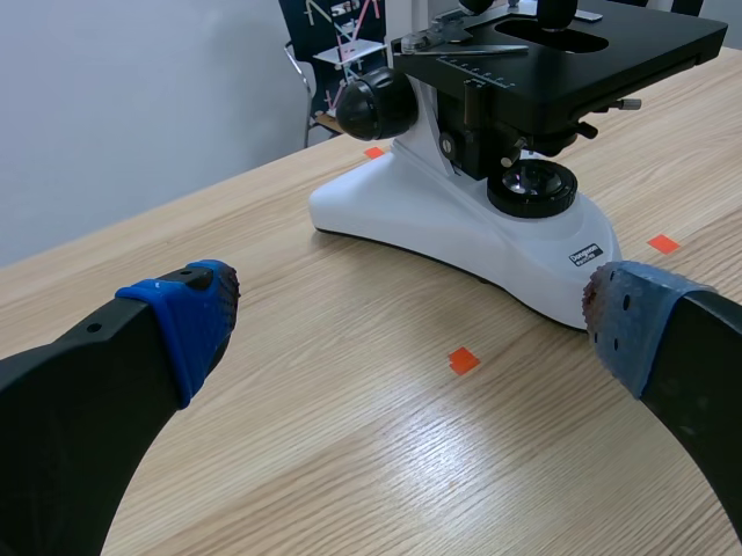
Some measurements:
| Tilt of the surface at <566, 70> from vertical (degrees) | 88 degrees |
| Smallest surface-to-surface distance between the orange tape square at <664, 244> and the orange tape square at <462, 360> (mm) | 195 millimeters |
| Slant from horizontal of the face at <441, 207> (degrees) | 26 degrees |
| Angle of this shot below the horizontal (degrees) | 43 degrees |
